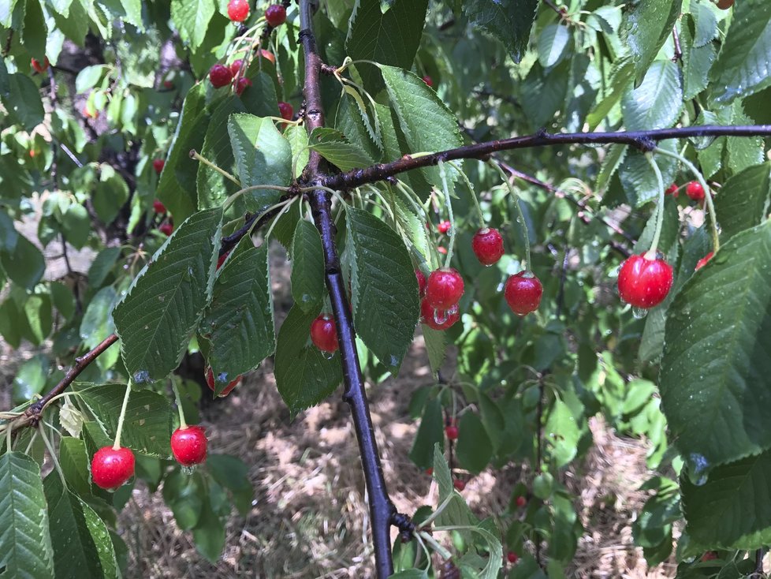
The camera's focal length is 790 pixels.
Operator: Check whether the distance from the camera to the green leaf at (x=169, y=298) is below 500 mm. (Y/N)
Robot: Y
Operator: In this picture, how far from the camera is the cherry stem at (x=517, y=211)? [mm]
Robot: 301 mm
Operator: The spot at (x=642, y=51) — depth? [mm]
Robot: 307 mm
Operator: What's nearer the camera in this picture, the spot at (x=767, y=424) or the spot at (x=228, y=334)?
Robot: the spot at (x=767, y=424)
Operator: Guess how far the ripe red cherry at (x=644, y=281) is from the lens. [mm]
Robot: 286 mm
